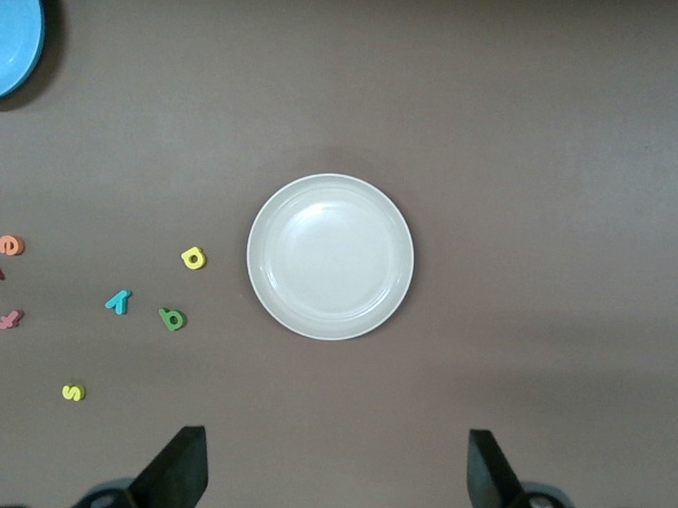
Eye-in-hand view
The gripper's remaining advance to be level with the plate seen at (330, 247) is 39.0 cm.
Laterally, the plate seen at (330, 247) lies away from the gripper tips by 3.5 cm left.
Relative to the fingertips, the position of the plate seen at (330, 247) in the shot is higher.
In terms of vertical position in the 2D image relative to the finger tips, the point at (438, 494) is further down.
